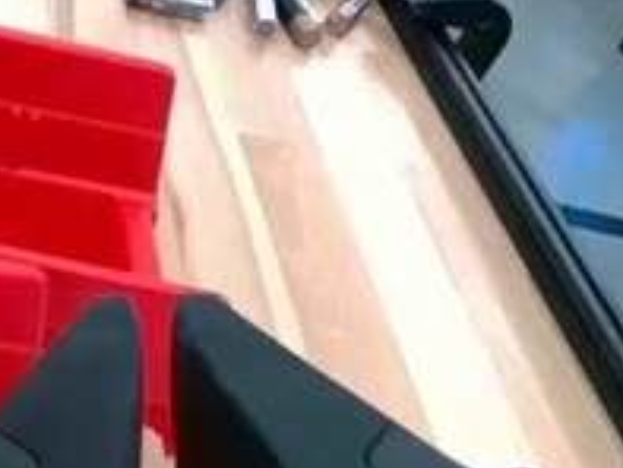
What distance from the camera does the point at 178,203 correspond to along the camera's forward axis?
456mm

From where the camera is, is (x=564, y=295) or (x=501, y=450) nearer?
(x=501, y=450)

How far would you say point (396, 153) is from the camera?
1.890 ft

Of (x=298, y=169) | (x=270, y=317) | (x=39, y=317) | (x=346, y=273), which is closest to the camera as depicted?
(x=39, y=317)

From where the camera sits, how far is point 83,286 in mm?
248

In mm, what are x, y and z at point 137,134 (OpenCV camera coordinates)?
(-58, -33, 343)

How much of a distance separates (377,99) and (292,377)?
535 millimetres

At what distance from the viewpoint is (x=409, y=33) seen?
0.680 meters

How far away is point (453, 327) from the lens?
48.7cm

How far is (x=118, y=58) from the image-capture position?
0.325 metres

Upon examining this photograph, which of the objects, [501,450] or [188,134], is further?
[188,134]

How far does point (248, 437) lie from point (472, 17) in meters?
0.636

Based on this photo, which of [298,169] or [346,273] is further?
[298,169]

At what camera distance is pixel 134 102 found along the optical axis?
0.335m

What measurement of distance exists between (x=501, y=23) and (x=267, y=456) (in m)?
0.651

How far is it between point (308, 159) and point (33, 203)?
211 mm

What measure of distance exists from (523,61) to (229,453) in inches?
122.83

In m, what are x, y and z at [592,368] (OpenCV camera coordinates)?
(0.119, 0.058, 0.506)

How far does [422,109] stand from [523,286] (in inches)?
5.38

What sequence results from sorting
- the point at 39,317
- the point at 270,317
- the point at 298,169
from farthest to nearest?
the point at 298,169 > the point at 270,317 > the point at 39,317

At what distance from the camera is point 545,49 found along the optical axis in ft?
10.700

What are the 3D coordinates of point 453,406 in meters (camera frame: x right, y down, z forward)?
(0.054, 0.069, 0.448)

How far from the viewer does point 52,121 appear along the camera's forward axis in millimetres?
329
